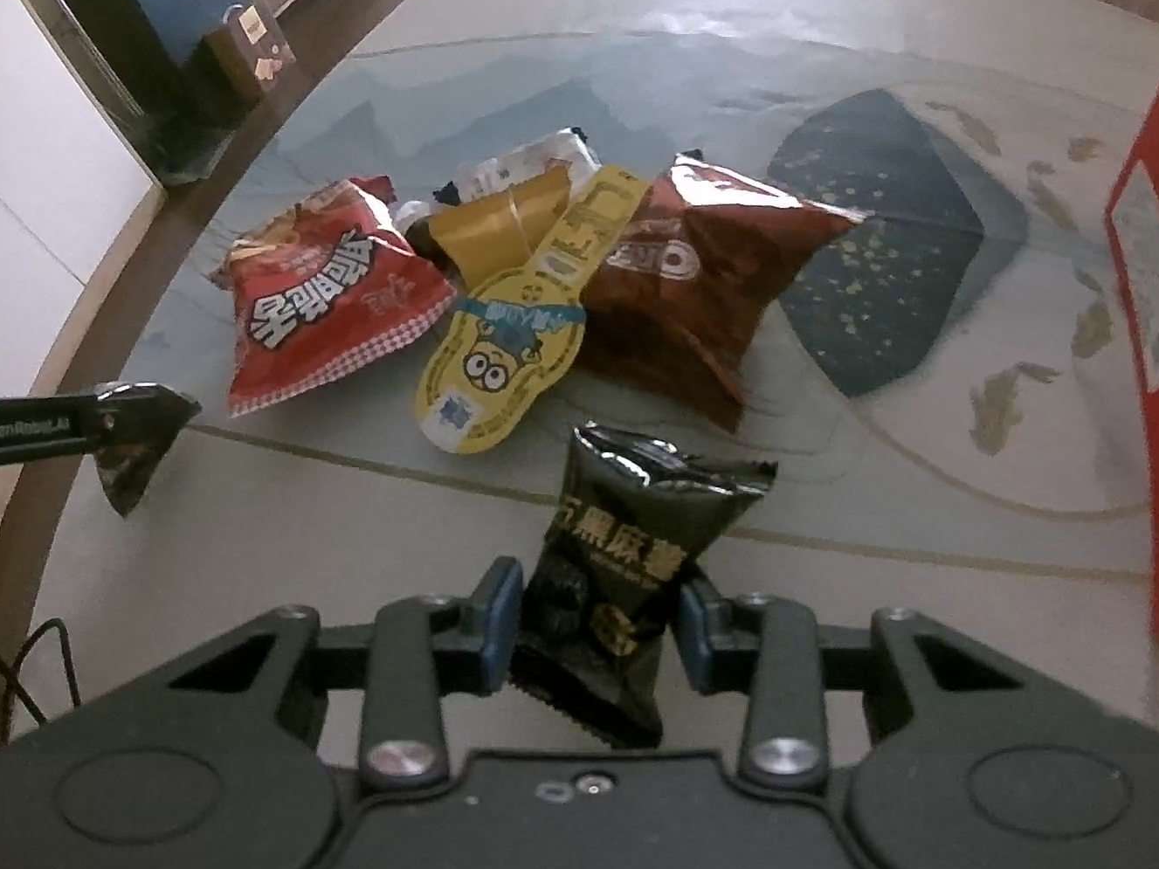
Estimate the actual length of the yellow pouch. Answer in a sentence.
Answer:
The estimate for the length of the yellow pouch is 2.0 inches.
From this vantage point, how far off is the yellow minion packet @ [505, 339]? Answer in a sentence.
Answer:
The range from the camera to the yellow minion packet @ [505, 339] is 8.9 inches.
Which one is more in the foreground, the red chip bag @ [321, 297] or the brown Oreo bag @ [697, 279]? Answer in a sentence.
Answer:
Comparing the red chip bag @ [321, 297] and the brown Oreo bag @ [697, 279], the smaller distance from the camera belongs to the brown Oreo bag.
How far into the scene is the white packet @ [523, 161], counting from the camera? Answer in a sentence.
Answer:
From the look of it, the white packet @ [523, 161] is 10.7 inches from the camera.
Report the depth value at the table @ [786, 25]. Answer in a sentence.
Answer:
The camera is separated from the table by 12.9 inches.
